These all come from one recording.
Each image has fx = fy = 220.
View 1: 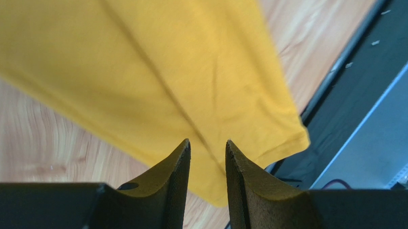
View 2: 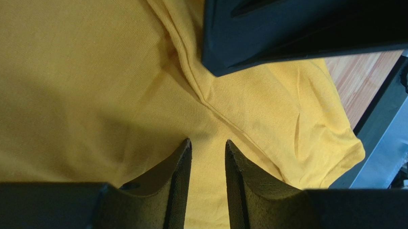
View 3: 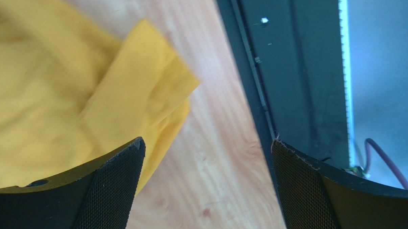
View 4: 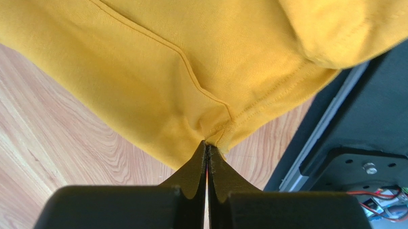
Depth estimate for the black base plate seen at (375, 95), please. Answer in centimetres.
Roughly 15.3 cm.
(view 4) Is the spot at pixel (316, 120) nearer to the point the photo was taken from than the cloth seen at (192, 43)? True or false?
False.
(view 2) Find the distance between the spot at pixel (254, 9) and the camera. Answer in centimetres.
Roughly 7.1 cm.
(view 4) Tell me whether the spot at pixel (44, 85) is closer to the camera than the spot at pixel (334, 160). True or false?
True.
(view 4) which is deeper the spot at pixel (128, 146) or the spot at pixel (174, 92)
The spot at pixel (128, 146).
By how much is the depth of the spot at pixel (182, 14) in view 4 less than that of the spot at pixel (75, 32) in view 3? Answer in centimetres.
8.0 cm.
